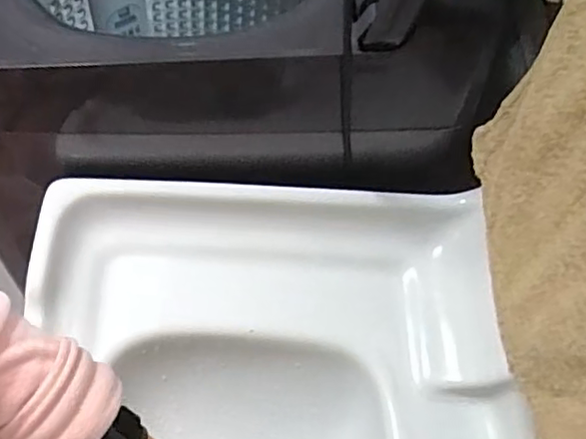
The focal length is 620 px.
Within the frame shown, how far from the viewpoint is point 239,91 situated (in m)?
0.710

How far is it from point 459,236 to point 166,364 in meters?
0.313

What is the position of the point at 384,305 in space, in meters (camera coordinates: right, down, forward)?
(0.085, 0.088, 0.645)

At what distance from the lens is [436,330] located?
2.083 ft

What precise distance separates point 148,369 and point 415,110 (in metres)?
0.357

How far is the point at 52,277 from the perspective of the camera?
2.012 feet

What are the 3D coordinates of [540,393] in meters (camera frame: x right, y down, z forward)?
(0.149, 0.111, 0.418)

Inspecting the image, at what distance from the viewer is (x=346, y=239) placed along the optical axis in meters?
0.648

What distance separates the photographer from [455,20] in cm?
55.4

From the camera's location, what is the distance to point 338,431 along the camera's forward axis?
0.636 metres

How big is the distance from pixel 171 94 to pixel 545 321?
18.40 inches

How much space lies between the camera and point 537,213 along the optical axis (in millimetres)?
434

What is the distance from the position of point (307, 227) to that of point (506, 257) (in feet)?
0.733

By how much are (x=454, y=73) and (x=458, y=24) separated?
4.7 centimetres

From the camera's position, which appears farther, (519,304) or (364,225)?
(364,225)

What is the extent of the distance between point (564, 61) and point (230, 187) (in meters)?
0.322

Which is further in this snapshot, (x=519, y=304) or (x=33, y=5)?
(x=33, y=5)

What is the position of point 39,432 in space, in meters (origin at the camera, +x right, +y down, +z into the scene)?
(-0.153, 0.129, 0.344)

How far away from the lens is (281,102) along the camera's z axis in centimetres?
71.0

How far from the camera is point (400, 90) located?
59.3 cm
